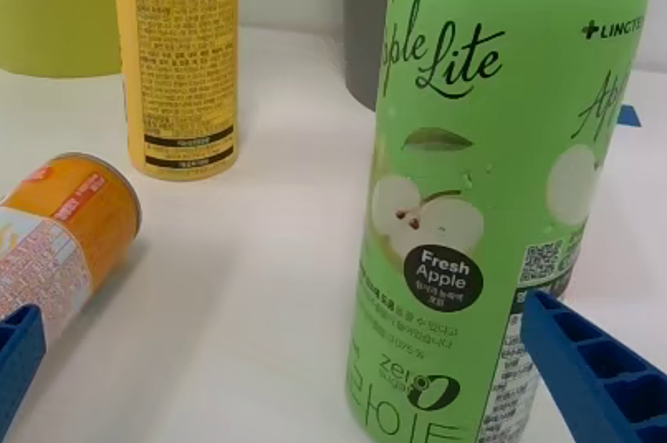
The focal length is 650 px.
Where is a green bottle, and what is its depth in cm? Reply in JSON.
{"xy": [494, 144], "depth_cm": 15.3}
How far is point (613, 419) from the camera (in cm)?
10.4
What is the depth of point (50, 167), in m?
0.266
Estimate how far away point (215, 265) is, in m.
0.300
